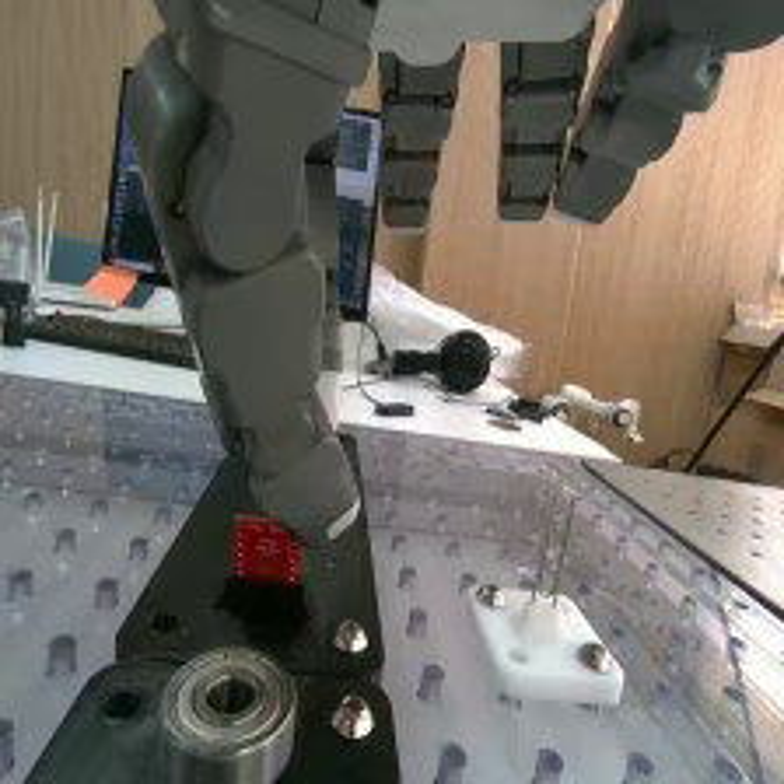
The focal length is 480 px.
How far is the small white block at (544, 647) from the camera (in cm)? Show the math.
Physical span ≈ 3.1 cm
Endpoints: (541, 696), (549, 595)
Span in pixels = √((549 − 541)² + (696 − 595)²) = 101 px
Distance = focal length × physical span / span in pixels = 480 × 3.1 / 101 = 14.7 cm
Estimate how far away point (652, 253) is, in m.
2.75
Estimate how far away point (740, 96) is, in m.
2.71
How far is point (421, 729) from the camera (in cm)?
12.2
